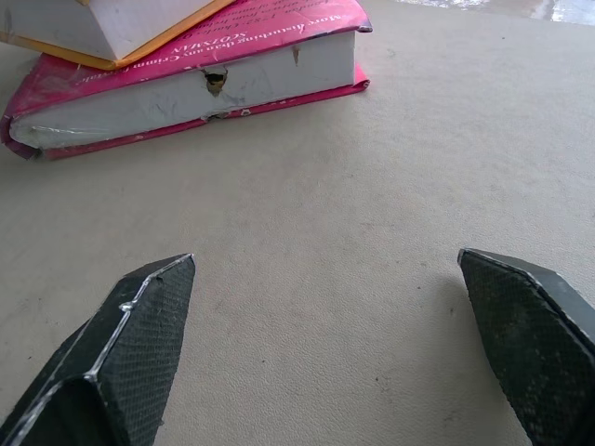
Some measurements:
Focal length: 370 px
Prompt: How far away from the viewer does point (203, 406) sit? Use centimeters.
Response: Around 9.0 cm.

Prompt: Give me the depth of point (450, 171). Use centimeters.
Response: Around 13.3 cm.

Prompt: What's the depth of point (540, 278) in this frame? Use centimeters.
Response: Around 7.0 cm.

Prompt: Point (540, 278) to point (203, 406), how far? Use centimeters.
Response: Around 8.1 cm.

